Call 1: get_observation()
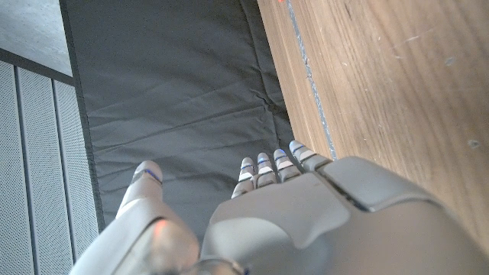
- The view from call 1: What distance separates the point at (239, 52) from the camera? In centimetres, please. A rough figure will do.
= 63
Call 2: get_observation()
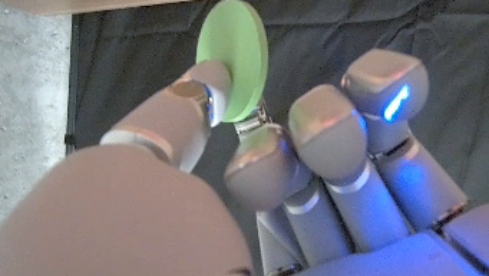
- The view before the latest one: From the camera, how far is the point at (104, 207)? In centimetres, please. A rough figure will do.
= 73
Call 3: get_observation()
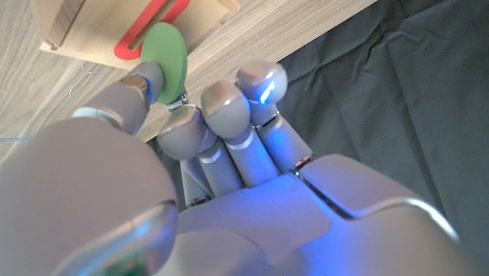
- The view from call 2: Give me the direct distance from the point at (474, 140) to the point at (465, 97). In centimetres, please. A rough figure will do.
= 6
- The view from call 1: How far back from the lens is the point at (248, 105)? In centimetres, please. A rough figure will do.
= 62
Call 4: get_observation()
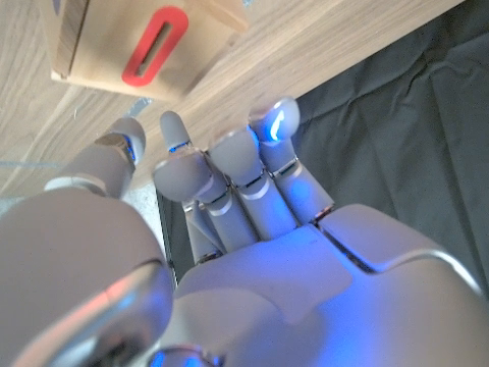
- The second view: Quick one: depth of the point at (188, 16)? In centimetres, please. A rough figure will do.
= 68
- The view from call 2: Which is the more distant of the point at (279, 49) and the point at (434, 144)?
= point at (279, 49)
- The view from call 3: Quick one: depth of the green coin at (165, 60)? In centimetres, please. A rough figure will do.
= 11
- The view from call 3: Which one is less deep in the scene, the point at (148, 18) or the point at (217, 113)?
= point at (217, 113)
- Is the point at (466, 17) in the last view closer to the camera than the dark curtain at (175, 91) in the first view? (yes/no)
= yes
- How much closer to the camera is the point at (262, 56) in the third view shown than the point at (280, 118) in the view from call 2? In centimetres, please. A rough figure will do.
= 17
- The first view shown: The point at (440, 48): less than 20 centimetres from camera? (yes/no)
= yes
